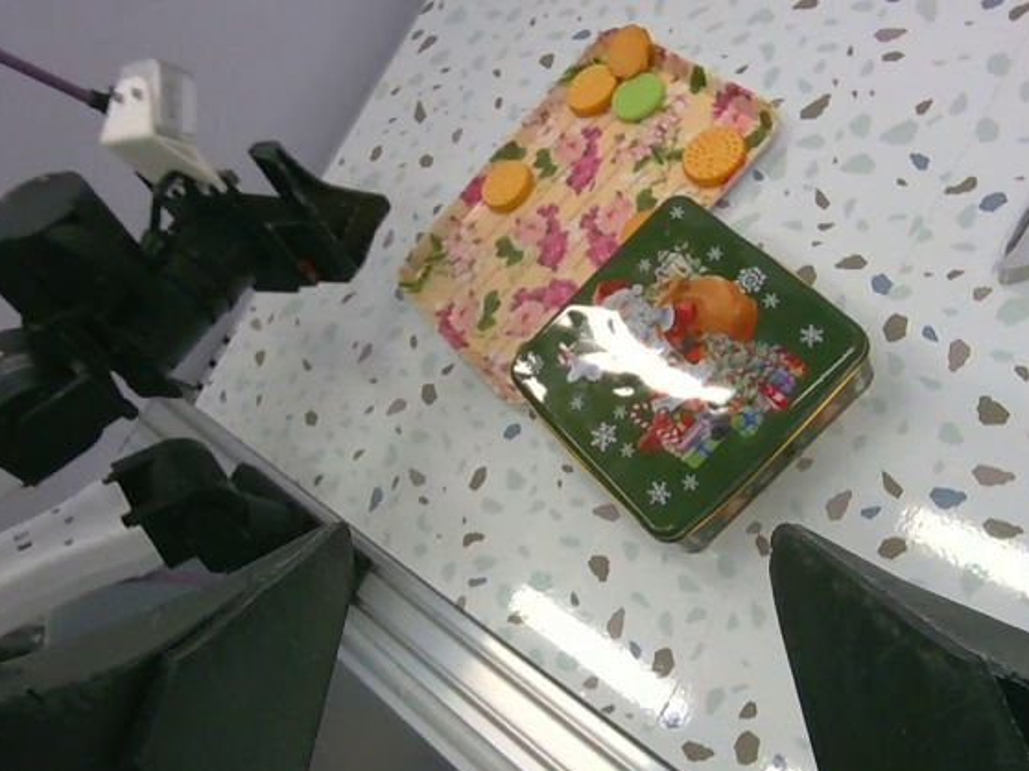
Going by the picture, should the lid be shifted right or left to make it more off-centre?
Answer:
Right
Is the pixel column number of the lid higher than that of the image's centre column?
Answer:
Yes
